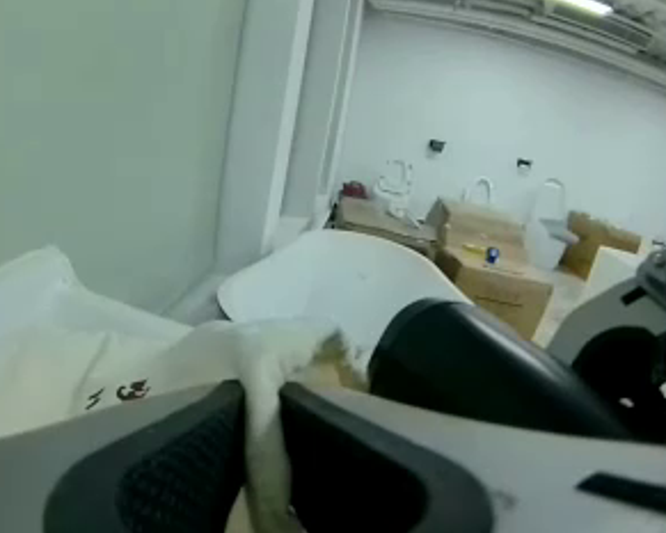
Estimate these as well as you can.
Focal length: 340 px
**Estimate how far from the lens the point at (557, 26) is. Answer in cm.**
Close to 319.0 cm.

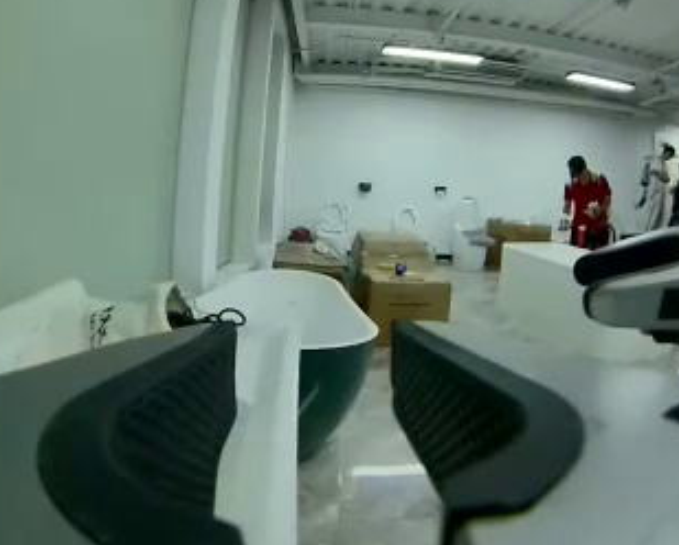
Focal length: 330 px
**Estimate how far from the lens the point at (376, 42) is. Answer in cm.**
Close to 344.2 cm.

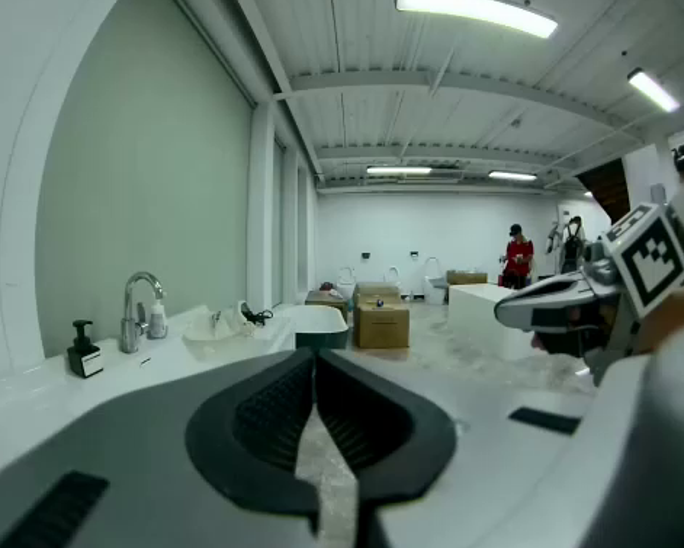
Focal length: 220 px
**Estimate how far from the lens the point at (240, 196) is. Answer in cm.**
Close to 165.2 cm.

